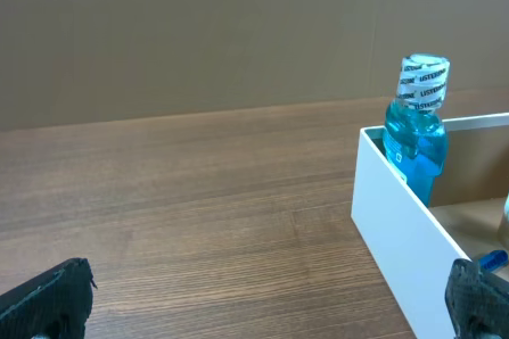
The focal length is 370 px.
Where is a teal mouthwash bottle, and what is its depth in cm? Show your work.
Pixel: (413, 138)
Edges: (386, 128), (444, 130)
Size in pixels = √((444 - 386)² + (130 - 128)²) = 58 px
True size ≈ 4.1 cm
Depth = focal length · true size / size in pixels = 370 · 4.1 / 58 = 26.2 cm
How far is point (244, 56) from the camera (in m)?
0.577
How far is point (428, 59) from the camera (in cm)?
25.3
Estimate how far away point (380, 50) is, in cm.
60.7
